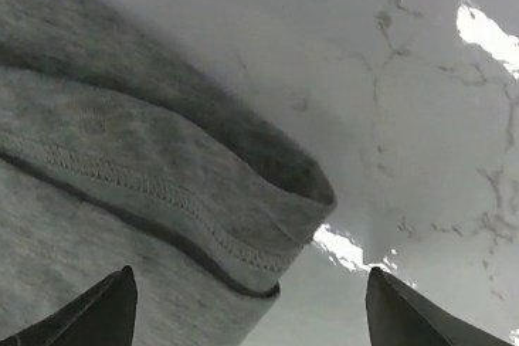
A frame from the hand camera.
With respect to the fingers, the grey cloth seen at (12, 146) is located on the left.
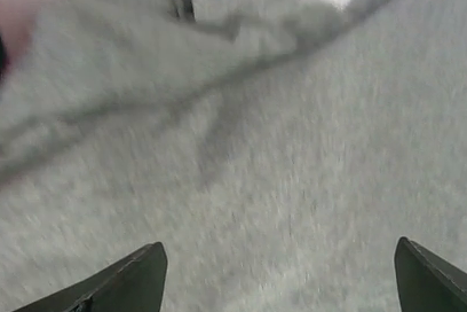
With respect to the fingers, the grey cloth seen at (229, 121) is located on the left.
